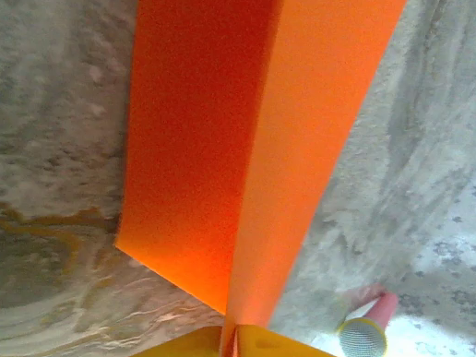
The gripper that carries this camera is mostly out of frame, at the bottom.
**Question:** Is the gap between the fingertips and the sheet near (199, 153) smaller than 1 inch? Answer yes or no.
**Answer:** no

